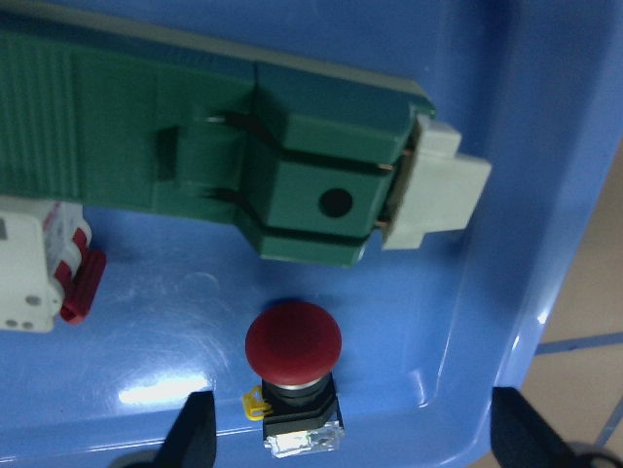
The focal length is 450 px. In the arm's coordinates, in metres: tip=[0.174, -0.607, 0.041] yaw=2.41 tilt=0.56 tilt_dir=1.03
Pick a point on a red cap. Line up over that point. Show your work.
Red cap: at (295, 338)
Going straight down, the gripper lands at: (339, 353)
Error right in the image ≈ -0.017 m
Error up in the image ≈ 0.006 m
Image right, in the arm's axes = (cos(yaw), sin(yaw)) = (cos(2.41), sin(2.41)) = (-0.744, 0.668)
Image up, in the arm's axes = (-sin(yaw), cos(yaw)) = (-0.668, -0.744)
Move = error right · image right + error up · image up = -0.017 · (-0.744, 0.668) + 0.006 · (-0.668, -0.744) = (0.009, -0.016) m
Goal = tip + move = (0.174, -0.607) + (0.009, -0.016) = (0.183, -0.623) m
Length of the move = √(0.009² + (-0.016)²) = 0.018 m
Lined up to begin with (within 0.02 m)? 0.018 < 0.02, so yes
